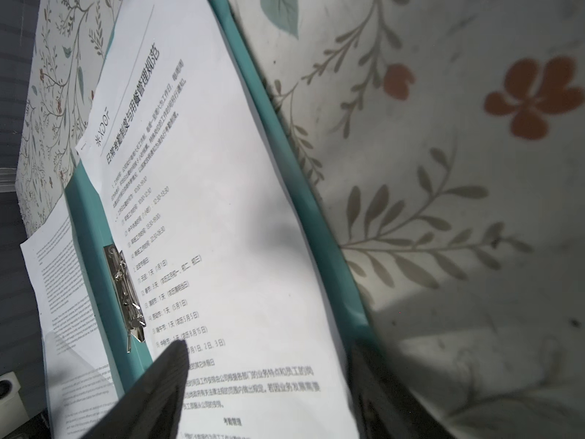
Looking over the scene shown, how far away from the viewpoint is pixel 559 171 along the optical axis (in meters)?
0.064

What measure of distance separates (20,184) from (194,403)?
714mm

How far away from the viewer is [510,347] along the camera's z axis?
0.247 ft

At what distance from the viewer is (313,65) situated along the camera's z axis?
0.302 feet

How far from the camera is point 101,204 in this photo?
21.9 centimetres

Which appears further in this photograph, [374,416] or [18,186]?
[18,186]

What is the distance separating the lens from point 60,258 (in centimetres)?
30.3

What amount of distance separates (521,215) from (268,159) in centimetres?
8.1

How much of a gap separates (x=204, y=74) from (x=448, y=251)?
123 millimetres

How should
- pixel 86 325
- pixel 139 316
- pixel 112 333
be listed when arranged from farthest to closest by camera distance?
pixel 86 325 → pixel 112 333 → pixel 139 316

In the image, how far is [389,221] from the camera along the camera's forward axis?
0.087m

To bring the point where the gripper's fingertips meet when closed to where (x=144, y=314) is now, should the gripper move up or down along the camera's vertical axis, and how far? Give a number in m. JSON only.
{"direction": "down", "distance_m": 0.024}

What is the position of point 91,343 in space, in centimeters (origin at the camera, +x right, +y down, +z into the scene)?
(-23.9, 13.8, 27.1)

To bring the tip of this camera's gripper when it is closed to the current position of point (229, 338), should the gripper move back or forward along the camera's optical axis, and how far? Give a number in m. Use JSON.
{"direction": "forward", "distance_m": 0.040}

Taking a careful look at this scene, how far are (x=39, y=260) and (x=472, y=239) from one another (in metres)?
0.549

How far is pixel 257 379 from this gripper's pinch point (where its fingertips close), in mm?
45

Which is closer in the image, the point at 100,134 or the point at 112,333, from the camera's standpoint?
the point at 100,134

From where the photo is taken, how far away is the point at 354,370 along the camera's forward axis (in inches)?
3.64

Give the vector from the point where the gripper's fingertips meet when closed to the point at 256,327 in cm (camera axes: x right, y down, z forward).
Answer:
(-0.8, 0.2, 2.8)

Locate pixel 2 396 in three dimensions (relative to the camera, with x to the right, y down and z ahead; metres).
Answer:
(-0.393, 0.225, 0.298)

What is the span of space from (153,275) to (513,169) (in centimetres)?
19.7

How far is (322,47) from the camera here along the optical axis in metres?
0.089

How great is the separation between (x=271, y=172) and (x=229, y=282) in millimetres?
60

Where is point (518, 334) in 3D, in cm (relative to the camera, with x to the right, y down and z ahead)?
(6.0, 2.9, 7.4)

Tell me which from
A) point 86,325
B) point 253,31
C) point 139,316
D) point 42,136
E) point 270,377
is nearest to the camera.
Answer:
point 253,31

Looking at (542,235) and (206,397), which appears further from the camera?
(206,397)

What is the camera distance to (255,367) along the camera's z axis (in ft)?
0.418
